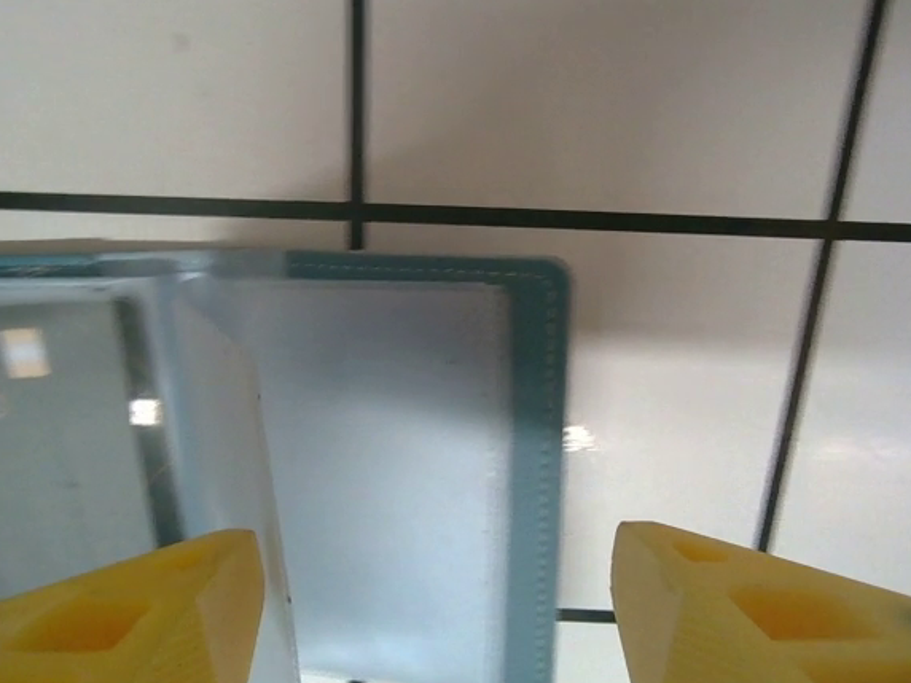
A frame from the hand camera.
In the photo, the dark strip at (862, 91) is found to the right of the gripper.
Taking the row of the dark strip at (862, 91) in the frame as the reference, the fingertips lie below it.
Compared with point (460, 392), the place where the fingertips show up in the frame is lower.
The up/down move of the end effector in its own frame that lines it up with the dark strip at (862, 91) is 0.059 m up.
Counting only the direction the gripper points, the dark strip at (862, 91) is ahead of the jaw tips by 0.063 m.
